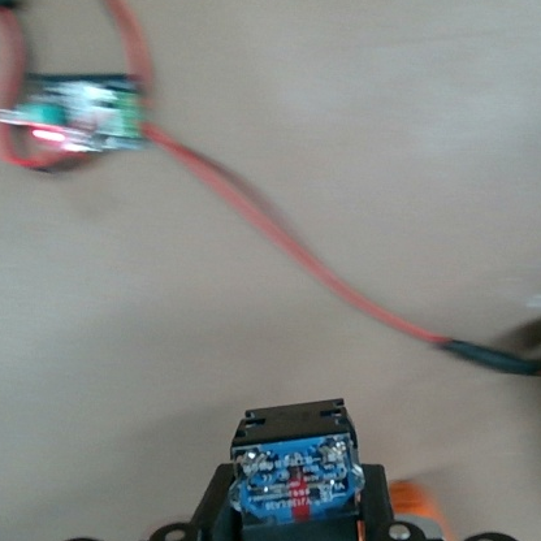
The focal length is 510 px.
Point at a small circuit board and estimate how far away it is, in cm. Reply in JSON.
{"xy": [70, 113], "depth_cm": 24.1}
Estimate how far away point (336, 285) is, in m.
0.272
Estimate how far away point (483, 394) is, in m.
0.286
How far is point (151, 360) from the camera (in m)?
0.275
